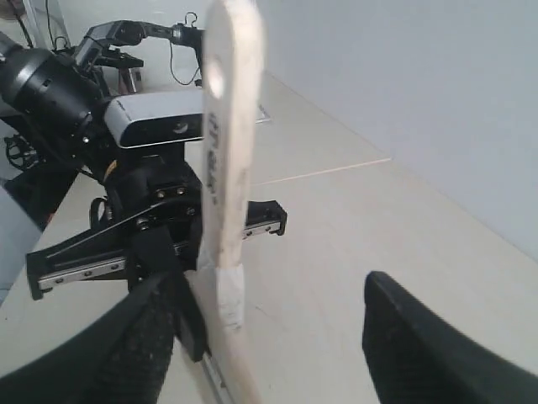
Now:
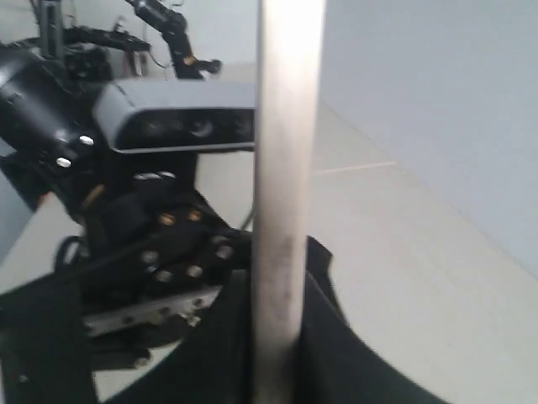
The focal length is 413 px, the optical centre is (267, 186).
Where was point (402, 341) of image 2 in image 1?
hidden
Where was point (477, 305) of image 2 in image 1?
[474, 289]
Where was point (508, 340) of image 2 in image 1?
[506, 319]
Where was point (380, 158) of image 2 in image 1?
[376, 156]
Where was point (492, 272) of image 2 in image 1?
[488, 256]
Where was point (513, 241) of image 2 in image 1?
[507, 225]
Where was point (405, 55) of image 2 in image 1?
[392, 54]
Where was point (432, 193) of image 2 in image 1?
[428, 185]
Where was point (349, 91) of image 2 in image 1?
[342, 93]
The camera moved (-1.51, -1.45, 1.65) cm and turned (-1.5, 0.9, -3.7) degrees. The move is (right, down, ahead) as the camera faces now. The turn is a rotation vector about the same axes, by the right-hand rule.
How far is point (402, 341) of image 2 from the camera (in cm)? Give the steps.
In image 1: hidden, so can't triangulate
Depth by eye: about 44.6 cm
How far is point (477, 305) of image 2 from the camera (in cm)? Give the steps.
In image 1: (474, 289)
Lens distortion: small
Without the rotation = (474, 289) rotated by (1.5, -0.9, 3.7) degrees = (458, 290)
Shift in x = 458 - 477 = -19 px
Pixels from centre = 458 - 267 = 191 px
Depth = (focal length * move right - pixels from centre * move ahead) / shift = (413 * (-1.51) - 191 * 1.65) / (-19) = (-623.63 - 315.15) / (-19) = -938.78 / (-19) = 49.4 cm
